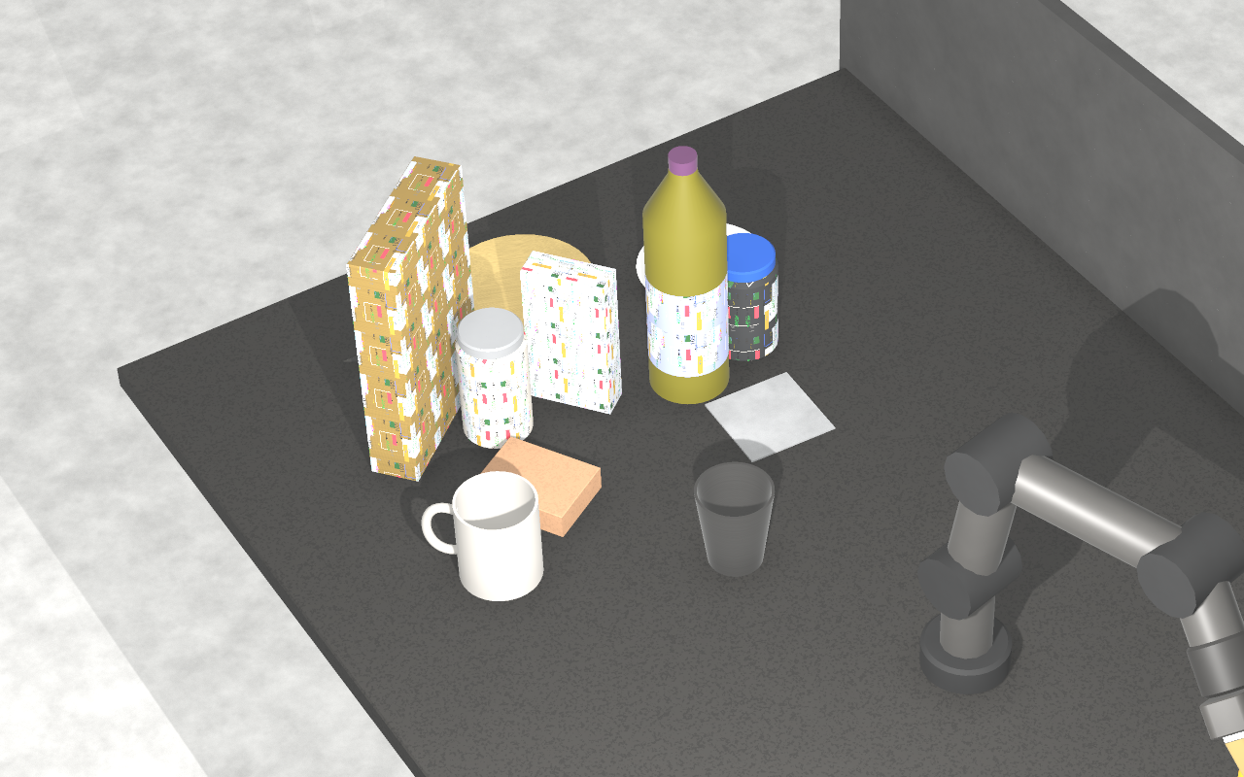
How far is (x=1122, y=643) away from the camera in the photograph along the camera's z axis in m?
3.194

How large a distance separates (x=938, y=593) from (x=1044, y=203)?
0.695 metres

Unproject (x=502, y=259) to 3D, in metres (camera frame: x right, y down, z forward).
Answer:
(-0.136, -0.147, 3.652)

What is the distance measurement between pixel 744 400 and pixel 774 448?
0.267 ft

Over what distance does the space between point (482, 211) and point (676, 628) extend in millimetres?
1684

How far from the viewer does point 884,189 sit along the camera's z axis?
12.250ft

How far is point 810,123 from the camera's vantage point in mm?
3831

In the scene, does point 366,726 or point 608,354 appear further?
point 366,726

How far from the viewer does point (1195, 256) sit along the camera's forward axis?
338.9 cm

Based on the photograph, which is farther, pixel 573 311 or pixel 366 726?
pixel 366 726

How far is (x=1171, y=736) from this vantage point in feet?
10.177

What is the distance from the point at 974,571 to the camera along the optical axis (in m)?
3.051

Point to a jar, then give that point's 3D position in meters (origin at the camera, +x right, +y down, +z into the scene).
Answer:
(494, 377), at (-0.134, -0.012, 3.356)

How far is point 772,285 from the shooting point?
11.353ft

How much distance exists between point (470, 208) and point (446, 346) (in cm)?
143.8

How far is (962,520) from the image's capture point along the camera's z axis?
3.013 meters

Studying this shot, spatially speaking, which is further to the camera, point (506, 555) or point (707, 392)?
point (707, 392)

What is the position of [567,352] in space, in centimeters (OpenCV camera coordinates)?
(-5.9, -3.9, 342.8)
